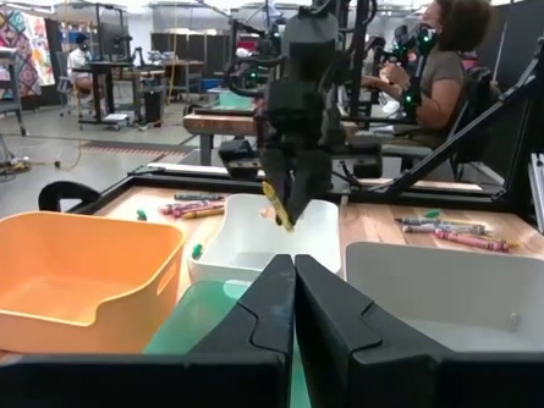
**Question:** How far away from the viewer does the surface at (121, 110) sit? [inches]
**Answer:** Roughly 222.1 inches.

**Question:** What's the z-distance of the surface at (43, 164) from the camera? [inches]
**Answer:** Depth: 153.5 inches.

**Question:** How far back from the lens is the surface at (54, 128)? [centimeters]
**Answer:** Depth: 521.9 centimeters.

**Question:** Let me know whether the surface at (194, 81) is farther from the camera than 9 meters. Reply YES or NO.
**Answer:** NO

